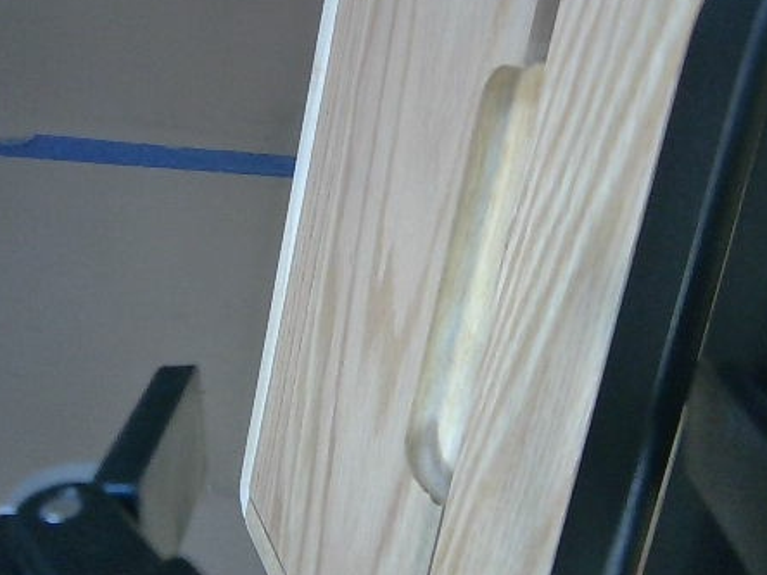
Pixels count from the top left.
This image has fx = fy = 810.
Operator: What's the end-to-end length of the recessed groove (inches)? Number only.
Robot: 4.8
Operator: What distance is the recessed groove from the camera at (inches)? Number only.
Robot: 8.8
